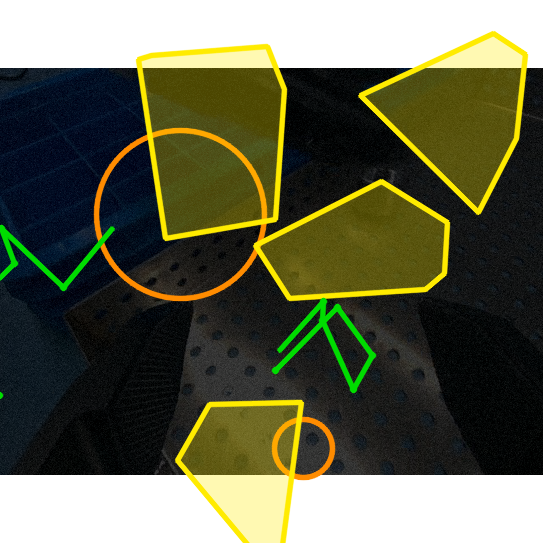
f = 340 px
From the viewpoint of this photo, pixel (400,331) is 7.5 in away.
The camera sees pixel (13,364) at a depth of 8.3 in.
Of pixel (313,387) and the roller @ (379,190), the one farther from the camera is the roller @ (379,190).
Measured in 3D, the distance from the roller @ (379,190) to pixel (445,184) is 3.0 in.
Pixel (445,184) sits 10.5 in from the camera.
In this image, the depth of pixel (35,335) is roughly 8.5 in.
